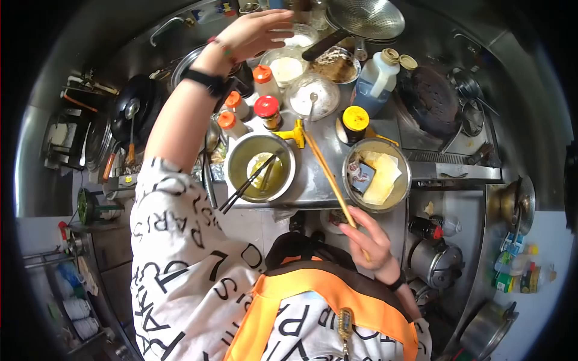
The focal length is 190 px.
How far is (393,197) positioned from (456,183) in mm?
717

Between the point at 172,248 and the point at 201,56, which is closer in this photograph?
the point at 172,248

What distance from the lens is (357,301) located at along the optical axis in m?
0.206

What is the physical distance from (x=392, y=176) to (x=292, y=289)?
0.506 meters

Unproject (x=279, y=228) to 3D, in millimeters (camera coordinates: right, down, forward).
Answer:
(-128, 318, 1419)

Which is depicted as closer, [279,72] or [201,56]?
[201,56]

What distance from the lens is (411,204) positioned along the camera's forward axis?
50.09 inches

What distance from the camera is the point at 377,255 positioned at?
27.2 cm

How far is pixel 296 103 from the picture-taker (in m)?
0.553

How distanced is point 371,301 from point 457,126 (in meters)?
0.896

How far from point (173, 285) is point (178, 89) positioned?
244 millimetres

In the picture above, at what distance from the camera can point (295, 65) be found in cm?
57.7

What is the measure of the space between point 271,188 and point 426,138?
0.717 meters

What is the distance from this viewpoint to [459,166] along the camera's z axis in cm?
60.9

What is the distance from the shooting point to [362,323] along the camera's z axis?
17.5cm

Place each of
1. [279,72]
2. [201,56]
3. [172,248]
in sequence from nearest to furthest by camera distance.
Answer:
[172,248]
[201,56]
[279,72]

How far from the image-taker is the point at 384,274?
30.8 centimetres

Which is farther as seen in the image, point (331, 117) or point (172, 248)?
point (331, 117)

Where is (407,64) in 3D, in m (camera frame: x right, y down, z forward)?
(0.287, -0.317, 0.333)

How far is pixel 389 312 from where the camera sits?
0.187 m

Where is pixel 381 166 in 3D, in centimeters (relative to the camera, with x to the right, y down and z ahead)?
(27.9, -7.0, 55.8)

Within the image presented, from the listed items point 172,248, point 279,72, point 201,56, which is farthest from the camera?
point 279,72

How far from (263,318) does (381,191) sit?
517mm
